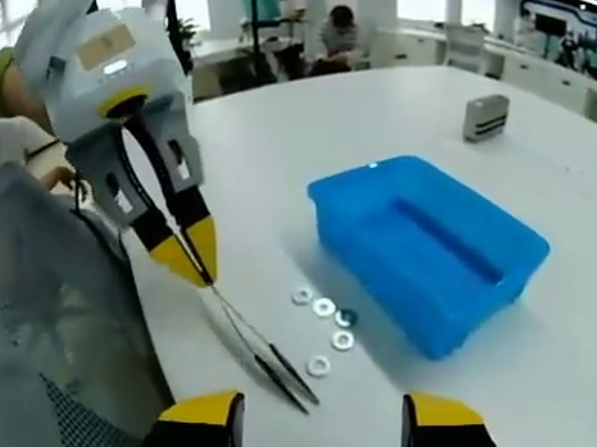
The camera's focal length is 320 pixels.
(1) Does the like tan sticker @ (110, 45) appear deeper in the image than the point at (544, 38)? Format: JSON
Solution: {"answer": false}
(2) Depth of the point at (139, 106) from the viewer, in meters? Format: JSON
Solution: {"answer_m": 0.142}
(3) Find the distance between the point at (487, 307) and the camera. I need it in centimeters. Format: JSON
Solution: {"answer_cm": 15.4}
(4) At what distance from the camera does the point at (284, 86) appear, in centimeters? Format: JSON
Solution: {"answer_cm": 76.9}
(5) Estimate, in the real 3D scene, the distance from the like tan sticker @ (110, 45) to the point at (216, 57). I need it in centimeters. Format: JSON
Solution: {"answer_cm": 207.5}
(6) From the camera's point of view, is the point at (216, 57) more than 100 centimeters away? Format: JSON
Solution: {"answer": true}
